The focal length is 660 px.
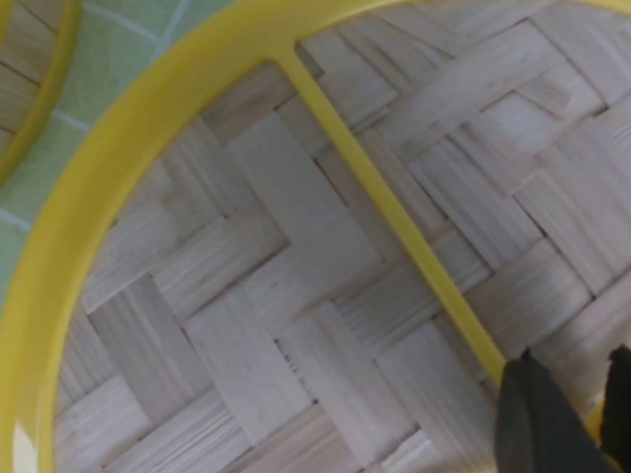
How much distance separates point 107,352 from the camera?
6.03 inches

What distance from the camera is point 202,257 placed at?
155mm

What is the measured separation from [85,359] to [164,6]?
156 millimetres

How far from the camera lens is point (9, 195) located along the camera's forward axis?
24.5 centimetres

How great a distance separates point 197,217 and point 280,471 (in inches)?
2.39

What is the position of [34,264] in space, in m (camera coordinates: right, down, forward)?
(-0.062, 0.006, 0.148)

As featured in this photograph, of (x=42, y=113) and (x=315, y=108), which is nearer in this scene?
(x=315, y=108)

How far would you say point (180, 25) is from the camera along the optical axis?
25.5cm

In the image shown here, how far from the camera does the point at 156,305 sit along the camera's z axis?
15.4 cm

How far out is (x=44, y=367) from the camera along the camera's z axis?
15.0 cm

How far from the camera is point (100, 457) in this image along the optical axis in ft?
0.491

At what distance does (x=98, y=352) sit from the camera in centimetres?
15.3

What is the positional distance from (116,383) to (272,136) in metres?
0.067

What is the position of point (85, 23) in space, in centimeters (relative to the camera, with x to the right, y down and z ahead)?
(-8.6, -8.0, 25.3)

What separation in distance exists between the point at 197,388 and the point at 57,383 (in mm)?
31

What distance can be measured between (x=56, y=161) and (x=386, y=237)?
14.7 centimetres

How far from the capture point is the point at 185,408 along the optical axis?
0.501ft

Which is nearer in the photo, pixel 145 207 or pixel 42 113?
pixel 145 207

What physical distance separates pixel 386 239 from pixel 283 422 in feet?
0.159

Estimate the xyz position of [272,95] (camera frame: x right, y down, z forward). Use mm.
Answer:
(-10, -32, 152)
